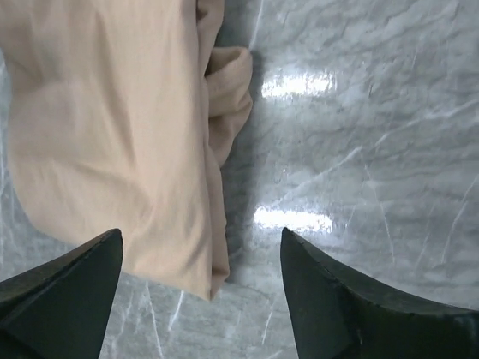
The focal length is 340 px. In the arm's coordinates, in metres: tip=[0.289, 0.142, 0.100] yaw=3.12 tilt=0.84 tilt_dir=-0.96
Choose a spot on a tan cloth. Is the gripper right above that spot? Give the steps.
Tan cloth: at (122, 128)
Going straight down, the gripper lands at: (279, 198)
Gap right in the picture ≈ -0.114 m
Gap up in the picture ≈ 0.044 m
Picture right, in the arm's axes = (cos(yaw), sin(yaw)) = (cos(3.12), sin(3.12)) = (-1.000, 0.022)
Picture up, in the arm's axes = (-sin(yaw), cos(yaw)) = (-0.022, -1.000)
Move = gap right · picture right + gap up · picture up = -0.114 · (-1.000, 0.022) + 0.044 · (-0.022, -1.000) = (0.113, -0.047) m
New position = tip + move = (0.289, 0.142) + (0.113, -0.047) = (0.402, 0.095) m
Distance to move = √(0.113² + (-0.047)²) = 0.122 m
Lined up (within 0.02 m)? 0.122 ≥ 0.02, so no
